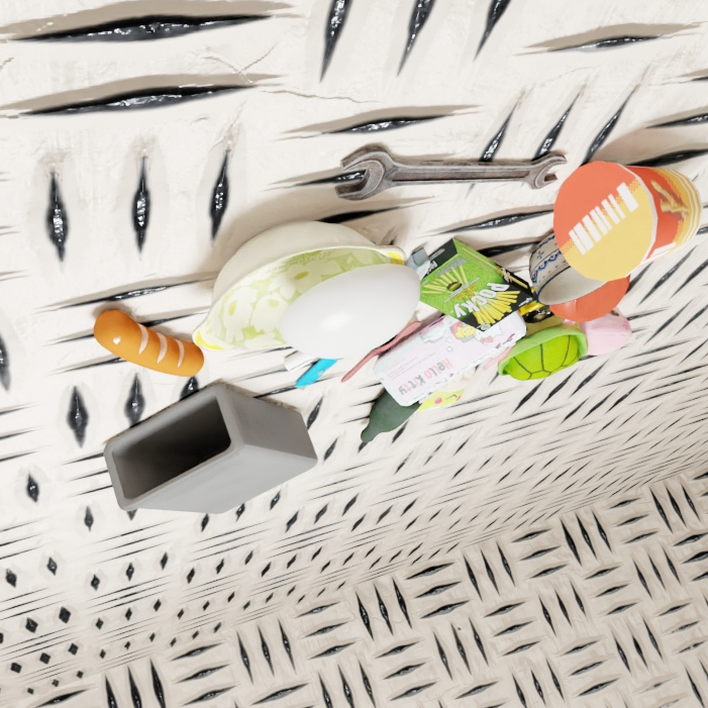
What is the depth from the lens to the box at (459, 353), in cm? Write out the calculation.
Edge pixels: (387, 392), (516, 311)
Real span parallel to the image plane ≈ 19.6 cm
Span in pixels = √((516 - 387)² + (392 - 311)²) = 152 px
Focal length ≈ 930 px
Depth = focal length × real span / span in pixels = 930 × 19.6 / 152 = 119.9 cm
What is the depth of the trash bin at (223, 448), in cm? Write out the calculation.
Edge pixels: (118, 505), (300, 413)
Real span parallel to the image plane ≈ 27.0 cm
Span in pixels = √((300 - 118)² + (505 - 413)²) = 204 px
Depth = focal length × real span / span in pixels = 930 × 27.0 / 204 = 123.1 cm
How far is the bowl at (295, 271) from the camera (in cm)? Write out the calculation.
Edge pixels: (195, 344), (356, 230)
Real span parallel to the image plane ≈ 19.1 cm
Span in pixels = √((356 - 195)² + (344 - 230)²) = 197 px
Depth = focal length × real span / span in pixels = 930 × 19.1 / 197 = 90.2 cm
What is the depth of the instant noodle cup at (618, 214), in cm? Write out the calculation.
Edge pixels: (553, 221), (699, 221)
Real span parallel to the image plane ≈ 15.9 cm
Span in pixels = 699 - 553 = 146 px
Depth = focal length × real span / span in pixels = 930 × 15.9 / 146 = 101.3 cm
